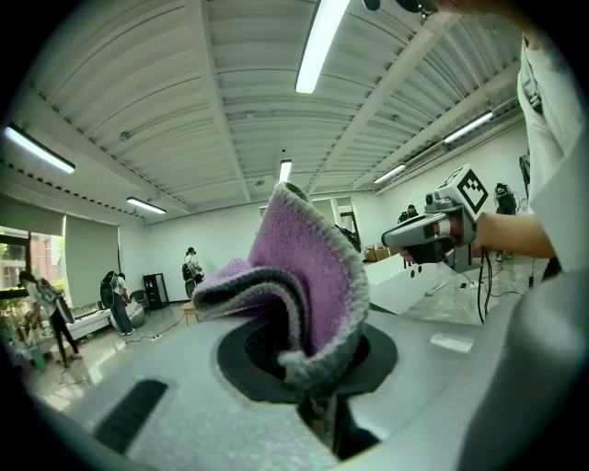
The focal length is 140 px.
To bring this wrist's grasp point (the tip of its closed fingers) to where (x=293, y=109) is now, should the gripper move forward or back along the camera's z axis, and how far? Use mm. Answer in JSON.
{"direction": "forward", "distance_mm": 1383}

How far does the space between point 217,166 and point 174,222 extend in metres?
2.824

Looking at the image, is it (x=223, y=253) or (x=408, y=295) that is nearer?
(x=408, y=295)

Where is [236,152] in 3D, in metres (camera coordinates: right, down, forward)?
(-1.046, -1.353, 2.082)

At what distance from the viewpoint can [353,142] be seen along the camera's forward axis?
93.67 inches

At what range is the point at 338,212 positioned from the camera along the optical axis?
191.91 inches

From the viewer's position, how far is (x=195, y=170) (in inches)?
85.53

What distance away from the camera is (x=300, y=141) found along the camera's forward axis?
2173 millimetres

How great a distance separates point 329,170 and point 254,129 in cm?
206.8

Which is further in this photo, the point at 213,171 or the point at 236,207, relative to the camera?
the point at 236,207

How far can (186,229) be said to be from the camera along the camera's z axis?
3.616 metres

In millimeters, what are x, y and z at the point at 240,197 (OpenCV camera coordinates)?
(-1740, -1028, 3974)

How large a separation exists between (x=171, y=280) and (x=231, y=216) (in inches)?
110.40

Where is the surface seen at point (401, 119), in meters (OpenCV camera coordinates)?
(1.806, -1.963, 1.686)

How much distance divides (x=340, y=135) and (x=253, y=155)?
5.271 feet

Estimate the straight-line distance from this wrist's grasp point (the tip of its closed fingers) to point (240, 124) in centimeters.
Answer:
221.8

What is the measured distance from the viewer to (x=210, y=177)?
253.8 cm

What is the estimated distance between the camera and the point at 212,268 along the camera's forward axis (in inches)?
144.98

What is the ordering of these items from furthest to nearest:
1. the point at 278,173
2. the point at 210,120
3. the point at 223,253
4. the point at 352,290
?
the point at 223,253 → the point at 278,173 → the point at 210,120 → the point at 352,290

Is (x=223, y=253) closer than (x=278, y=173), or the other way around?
(x=278, y=173)

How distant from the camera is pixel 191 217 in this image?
370.1cm

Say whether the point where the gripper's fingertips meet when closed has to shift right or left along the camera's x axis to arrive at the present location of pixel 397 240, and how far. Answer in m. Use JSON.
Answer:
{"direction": "right", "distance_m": 0.136}

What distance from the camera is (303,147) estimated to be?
7.793 feet

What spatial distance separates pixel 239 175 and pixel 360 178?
147.10 inches

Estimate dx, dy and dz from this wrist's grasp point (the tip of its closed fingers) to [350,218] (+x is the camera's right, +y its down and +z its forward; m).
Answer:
(1.936, -0.532, 4.910)

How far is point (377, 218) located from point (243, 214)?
193.65 inches

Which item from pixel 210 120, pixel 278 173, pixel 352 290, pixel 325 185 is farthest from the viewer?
pixel 325 185
